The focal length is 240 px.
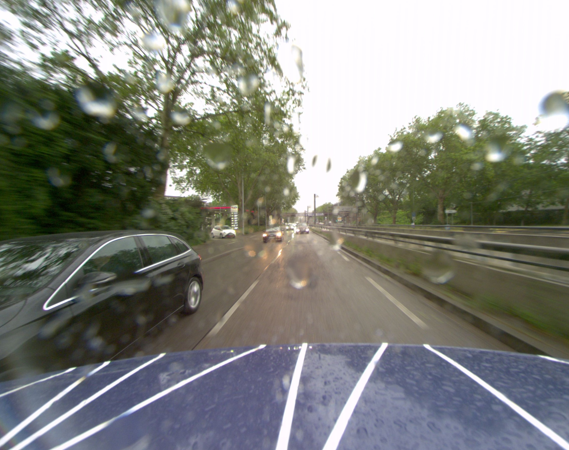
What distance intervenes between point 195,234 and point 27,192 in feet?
35.9

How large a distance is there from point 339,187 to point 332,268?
6084cm

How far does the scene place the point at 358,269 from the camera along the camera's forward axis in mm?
8271

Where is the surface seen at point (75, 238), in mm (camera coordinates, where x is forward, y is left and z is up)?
(10190, 8152, -526)

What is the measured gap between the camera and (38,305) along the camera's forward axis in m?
2.27

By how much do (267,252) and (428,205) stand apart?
2068 inches

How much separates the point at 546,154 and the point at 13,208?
169 ft

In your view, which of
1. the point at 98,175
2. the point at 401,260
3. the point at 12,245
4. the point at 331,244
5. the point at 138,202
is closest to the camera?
the point at 401,260

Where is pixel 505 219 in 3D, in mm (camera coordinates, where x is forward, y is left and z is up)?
(44325, -45338, 1180)

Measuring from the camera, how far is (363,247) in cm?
1028

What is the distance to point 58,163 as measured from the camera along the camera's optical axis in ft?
29.9

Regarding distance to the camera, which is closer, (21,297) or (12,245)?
(21,297)

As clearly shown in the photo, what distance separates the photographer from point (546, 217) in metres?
36.5

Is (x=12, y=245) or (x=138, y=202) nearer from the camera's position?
(x=12, y=245)

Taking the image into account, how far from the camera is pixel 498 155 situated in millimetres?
28788

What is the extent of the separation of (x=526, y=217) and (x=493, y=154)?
616 inches

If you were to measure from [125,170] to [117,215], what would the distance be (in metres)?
2.28

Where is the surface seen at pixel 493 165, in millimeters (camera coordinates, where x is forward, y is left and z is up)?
(27166, -26151, 7358)

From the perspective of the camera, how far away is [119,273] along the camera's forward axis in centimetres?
308

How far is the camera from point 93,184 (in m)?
12.8

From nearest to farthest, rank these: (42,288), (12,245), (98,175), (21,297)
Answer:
(21,297) < (42,288) < (12,245) < (98,175)

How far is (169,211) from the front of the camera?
1480cm

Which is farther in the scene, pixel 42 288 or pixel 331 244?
pixel 331 244
